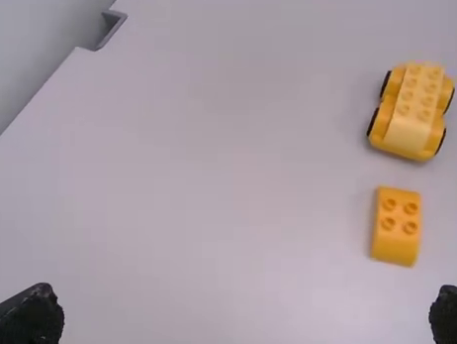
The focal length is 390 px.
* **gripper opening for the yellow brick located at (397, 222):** 3.3 centimetres.
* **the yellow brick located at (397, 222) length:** 5.7 centimetres.
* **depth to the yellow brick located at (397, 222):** 29.3 centimetres.
